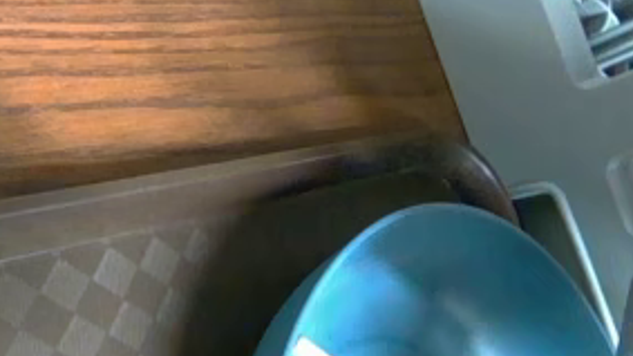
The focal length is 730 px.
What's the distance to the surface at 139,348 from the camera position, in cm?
22.4 cm
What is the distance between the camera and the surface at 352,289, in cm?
27.7 cm
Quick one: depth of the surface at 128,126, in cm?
25.0 cm
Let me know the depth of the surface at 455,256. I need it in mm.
294 mm
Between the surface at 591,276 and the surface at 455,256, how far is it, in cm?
9.2 cm
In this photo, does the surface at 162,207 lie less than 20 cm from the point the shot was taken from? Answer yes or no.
no
